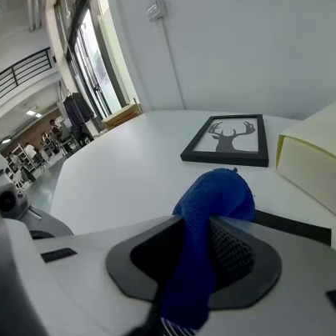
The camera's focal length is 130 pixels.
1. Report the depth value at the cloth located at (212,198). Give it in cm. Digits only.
11
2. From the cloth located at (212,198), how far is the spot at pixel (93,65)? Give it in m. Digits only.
2.62
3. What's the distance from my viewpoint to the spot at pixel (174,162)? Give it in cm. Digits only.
25
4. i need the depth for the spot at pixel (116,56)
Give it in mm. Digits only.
1193
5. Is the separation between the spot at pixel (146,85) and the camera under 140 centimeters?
yep
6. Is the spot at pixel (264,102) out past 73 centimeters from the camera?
nope
